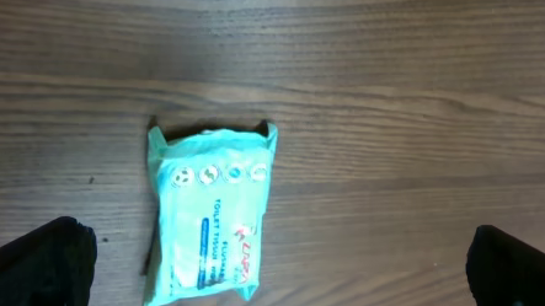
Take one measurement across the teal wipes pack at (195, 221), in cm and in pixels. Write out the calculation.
Real size ≈ 6.3 cm
Opposite edges: (159, 220), (261, 223)
Size in the image = sqrt((261 - 159)^2 + (223 - 220)^2) = 102 px
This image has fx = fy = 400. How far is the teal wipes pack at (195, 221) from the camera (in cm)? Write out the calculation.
Depth = focal length * real size / size in the image = 400 * 6.3 / 102 = 24.7 cm
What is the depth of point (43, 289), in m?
0.08
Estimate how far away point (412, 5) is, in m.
0.27
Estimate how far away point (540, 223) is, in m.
0.40
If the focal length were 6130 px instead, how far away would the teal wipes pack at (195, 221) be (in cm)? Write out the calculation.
Depth = focal length * real size / size in the image = 6130 * 6.3 / 102 = 378.6 cm
